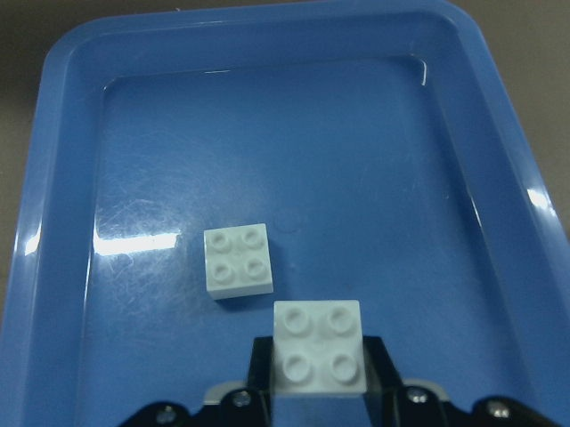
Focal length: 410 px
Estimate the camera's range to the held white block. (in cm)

14.5 centimeters.

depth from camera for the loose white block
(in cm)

20.5 centimeters.

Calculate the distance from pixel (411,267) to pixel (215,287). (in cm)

10.6 centimeters.

